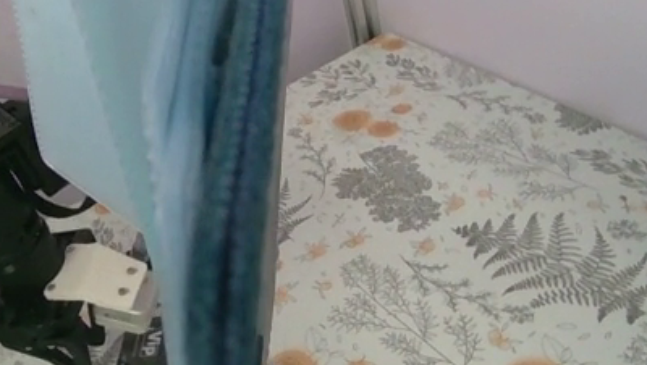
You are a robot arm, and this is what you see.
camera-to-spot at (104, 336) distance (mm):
549
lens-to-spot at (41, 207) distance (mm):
472
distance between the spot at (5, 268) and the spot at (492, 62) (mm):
559
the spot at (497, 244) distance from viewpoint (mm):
606
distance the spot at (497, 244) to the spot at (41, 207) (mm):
368
